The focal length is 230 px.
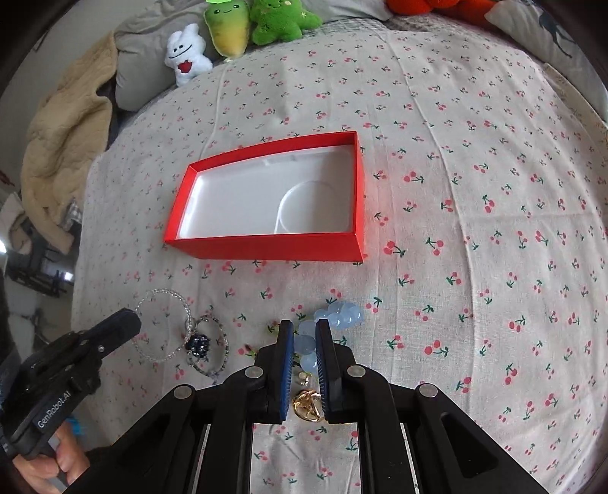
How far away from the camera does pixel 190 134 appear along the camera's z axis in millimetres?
321

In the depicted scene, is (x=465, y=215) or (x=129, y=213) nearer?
(x=465, y=215)

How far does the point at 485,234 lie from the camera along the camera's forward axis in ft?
0.514

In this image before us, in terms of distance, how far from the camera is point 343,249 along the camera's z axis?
16.6 cm

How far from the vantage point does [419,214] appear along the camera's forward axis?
0.182 metres

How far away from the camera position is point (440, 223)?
0.173m

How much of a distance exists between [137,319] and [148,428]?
118 mm

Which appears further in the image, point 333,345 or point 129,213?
point 129,213

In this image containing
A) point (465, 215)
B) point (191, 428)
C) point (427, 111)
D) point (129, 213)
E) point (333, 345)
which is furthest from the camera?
point (129, 213)

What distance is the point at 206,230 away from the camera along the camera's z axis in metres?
0.204

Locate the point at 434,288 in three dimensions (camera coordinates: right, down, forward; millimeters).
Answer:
(99, 16, 161)

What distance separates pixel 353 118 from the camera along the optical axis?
23.3cm

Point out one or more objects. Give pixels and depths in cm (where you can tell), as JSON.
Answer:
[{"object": "translucent pale blue bead bracelet", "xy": [338, 315]}, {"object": "small gold charm", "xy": [307, 404], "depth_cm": 16.0}, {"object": "dark beaded bracelet", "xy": [206, 345]}, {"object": "cherry-print bedsheet", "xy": [475, 266], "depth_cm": 15.3}, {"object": "clear glass-bead bracelet", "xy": [163, 323]}]

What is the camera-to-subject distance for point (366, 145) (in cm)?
21.2

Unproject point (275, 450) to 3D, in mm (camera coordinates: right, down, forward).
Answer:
(-25, 155, 153)

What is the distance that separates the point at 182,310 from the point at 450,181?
0.990ft

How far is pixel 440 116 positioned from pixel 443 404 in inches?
11.57

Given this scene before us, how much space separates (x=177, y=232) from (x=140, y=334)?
15.0cm
